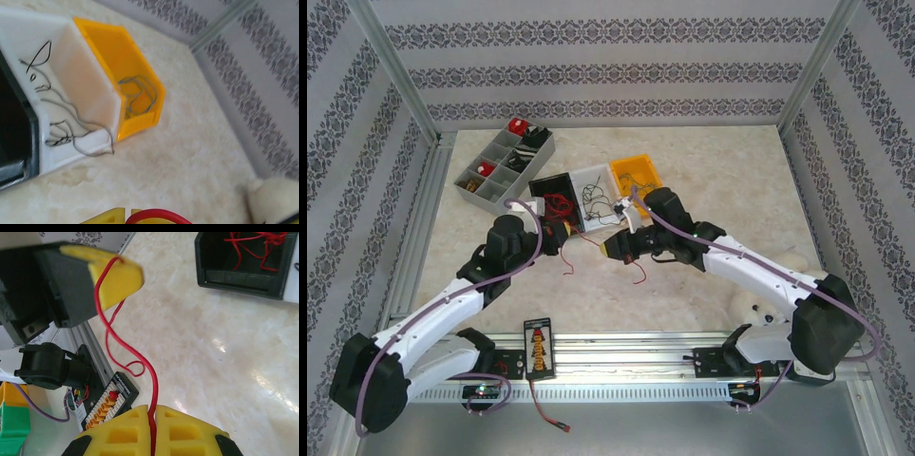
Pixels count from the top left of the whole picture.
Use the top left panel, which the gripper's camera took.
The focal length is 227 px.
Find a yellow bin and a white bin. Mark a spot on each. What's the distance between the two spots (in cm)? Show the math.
Yellow bin: at (112, 50), depth ≈ 40.0 cm
White bin: at (89, 73), depth ≈ 31.1 cm
Difference in the image plane ≈ 7.2 cm
Depth difference = 40.0 - 31.1 = 8.9 cm
Distance = sqrt(difference in the image plane^2 + depth difference^2) = sqrt(7.2^2 + 8.9^2) = 11.4 cm
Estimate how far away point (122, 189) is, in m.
0.333
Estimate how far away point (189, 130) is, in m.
0.543
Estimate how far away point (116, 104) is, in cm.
29.4
